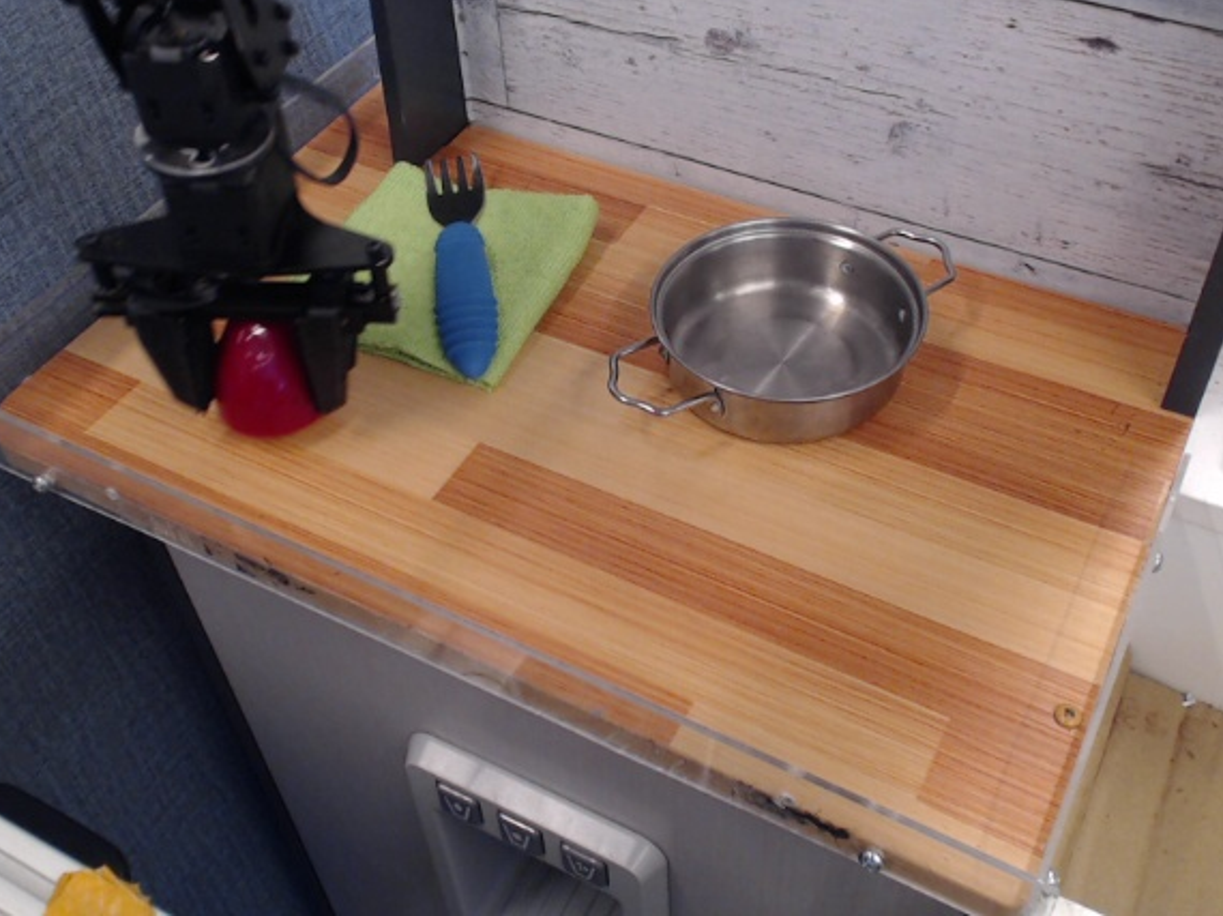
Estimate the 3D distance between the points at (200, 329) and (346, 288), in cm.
6.6
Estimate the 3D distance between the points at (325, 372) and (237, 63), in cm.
11.4
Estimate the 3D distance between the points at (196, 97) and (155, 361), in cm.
11.0
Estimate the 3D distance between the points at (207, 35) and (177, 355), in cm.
12.0
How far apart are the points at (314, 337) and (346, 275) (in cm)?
2.4
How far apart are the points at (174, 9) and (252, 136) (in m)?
0.041
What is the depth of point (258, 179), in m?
0.406
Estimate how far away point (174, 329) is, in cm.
43.8
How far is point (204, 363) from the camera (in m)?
0.470
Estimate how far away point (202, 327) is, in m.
0.466
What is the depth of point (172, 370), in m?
0.451
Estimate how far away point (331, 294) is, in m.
0.435
